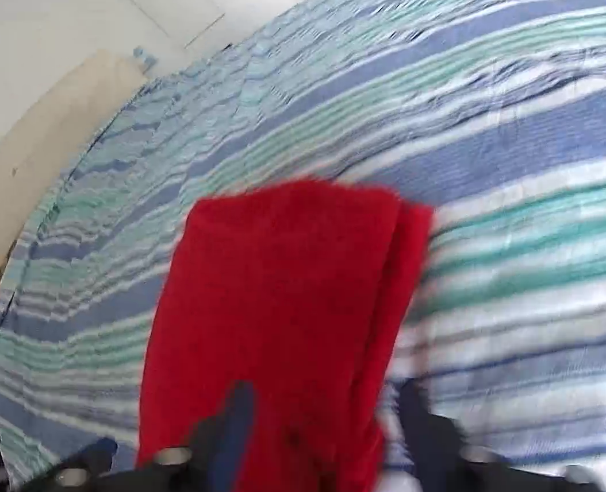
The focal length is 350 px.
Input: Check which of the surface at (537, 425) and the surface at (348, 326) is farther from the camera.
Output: The surface at (348, 326).
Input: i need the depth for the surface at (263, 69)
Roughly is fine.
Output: 659 millimetres.
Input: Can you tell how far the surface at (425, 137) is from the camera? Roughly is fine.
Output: 214 millimetres.
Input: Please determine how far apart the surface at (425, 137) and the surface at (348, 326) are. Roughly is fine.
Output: 136 millimetres.
